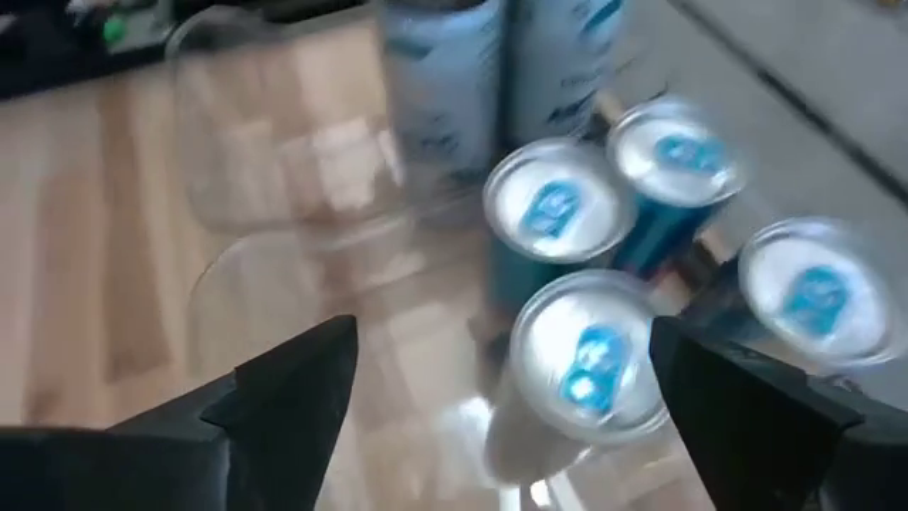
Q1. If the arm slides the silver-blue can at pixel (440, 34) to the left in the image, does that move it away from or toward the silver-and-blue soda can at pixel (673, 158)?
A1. Away from

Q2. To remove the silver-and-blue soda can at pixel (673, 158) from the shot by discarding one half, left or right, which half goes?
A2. Right

